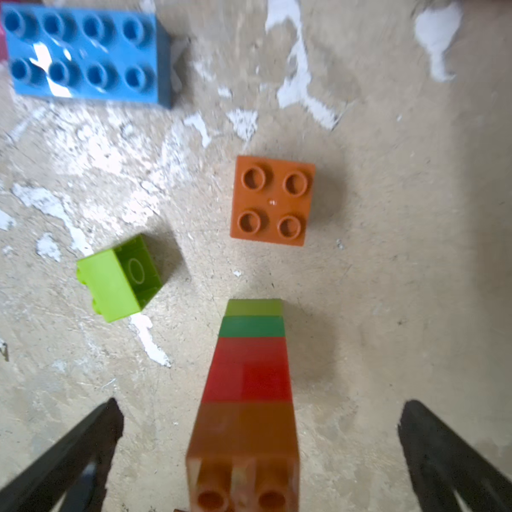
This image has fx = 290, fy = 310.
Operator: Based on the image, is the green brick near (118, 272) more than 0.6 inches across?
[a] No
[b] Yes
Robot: b
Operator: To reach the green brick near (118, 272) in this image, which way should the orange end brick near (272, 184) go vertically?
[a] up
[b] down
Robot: b
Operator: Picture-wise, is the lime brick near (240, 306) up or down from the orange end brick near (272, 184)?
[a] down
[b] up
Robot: a
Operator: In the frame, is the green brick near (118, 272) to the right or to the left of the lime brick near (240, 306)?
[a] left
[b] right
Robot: a
